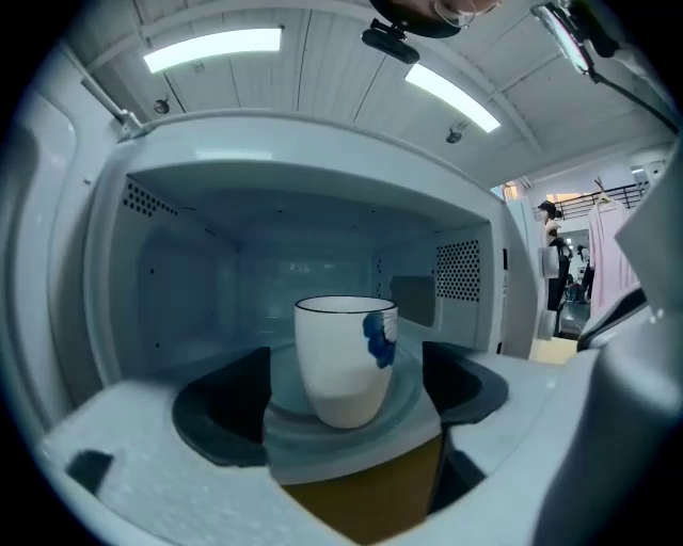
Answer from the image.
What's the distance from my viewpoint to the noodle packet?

There isn't a noodle packet in this view.

What's the distance from my viewpoint to the white cup?

Measured from the camera, the white cup is 8.6cm away.

In three-dimensional space, how far apart are the spot at pixel [258, 132] and the spot at pixel [314, 144]?

The spot at pixel [314, 144] lies at a distance from the spot at pixel [258, 132] of about 3.1cm.

